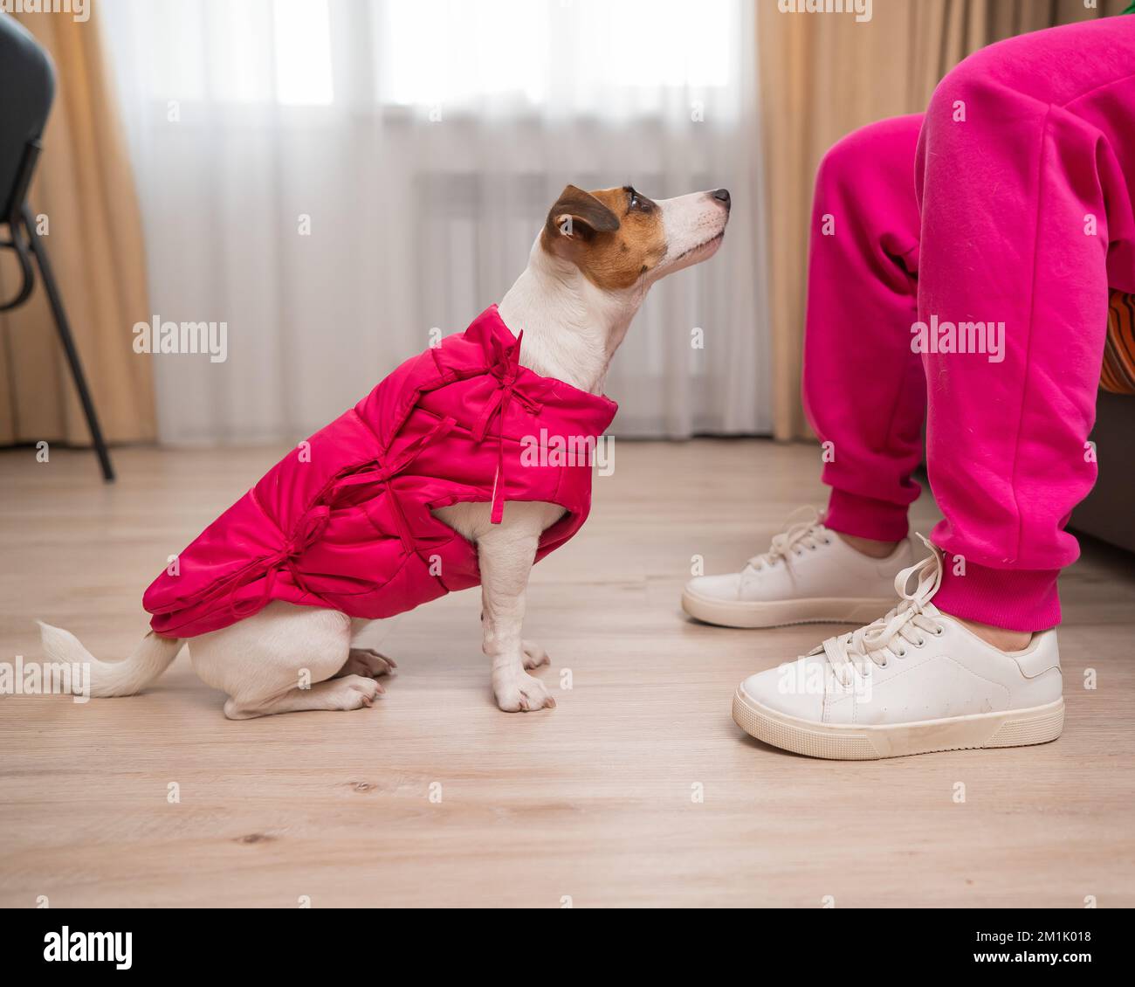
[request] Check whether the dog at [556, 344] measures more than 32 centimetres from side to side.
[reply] No.
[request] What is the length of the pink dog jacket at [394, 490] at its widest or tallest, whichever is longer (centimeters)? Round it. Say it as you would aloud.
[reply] Forty-one centimetres.
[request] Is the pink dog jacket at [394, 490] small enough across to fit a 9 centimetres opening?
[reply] No.
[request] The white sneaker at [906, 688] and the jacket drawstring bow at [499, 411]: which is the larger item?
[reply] The white sneaker.
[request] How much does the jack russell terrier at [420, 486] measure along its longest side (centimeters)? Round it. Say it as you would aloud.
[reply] Sixty-five centimetres.
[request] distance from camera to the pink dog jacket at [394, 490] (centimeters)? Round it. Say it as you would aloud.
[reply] One hundred nineteen centimetres.
